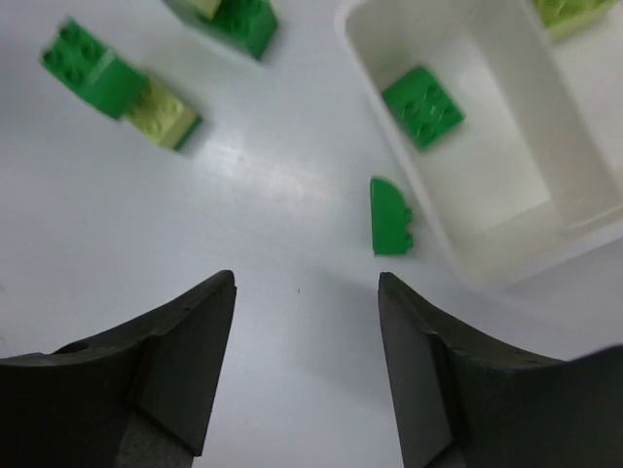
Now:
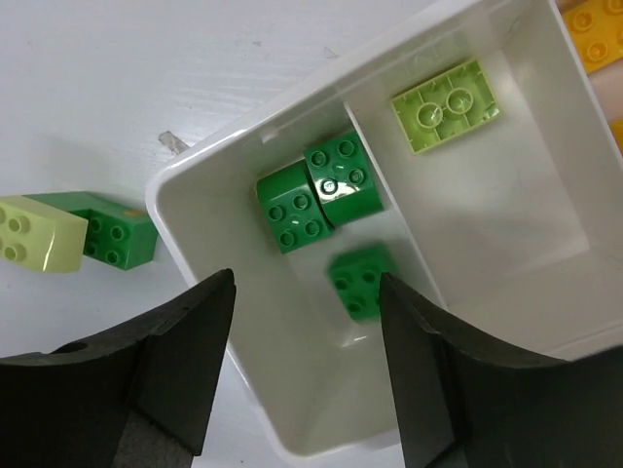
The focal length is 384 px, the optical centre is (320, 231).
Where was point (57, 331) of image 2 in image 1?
[131, 127]
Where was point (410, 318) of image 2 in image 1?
on the gripper
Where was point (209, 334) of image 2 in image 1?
on the gripper
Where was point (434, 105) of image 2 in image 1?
out of view
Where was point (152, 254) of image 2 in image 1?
[261, 56]
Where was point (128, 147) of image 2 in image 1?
out of view
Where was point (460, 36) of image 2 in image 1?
out of view
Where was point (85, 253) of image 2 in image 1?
[210, 18]
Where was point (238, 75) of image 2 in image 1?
out of view
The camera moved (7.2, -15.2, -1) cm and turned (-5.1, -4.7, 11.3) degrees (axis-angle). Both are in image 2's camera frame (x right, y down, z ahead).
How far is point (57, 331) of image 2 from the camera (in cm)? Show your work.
Same point in image 1: (131, 127)
Lens distortion: small
With the camera's turn undone = (131, 127) rotated by (5.1, 4.7, -11.3) degrees = (145, 130)
Shift in y = 130 - 331 = -201 px
Pixels from centre = 130 - 231 = -101 px
Depth = (focal length * move down - pixels from centre * move ahead) / shift = (384 * (-15.2) - (-101) * (-1)) / (-201) = (-5836.8 - 101) / (-201) = -5937.8 / (-201) = 29.5 cm
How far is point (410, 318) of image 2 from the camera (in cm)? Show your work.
Same point in image 1: it moves with the camera, so can't triangulate
Depth by eye ~ 9.8 cm
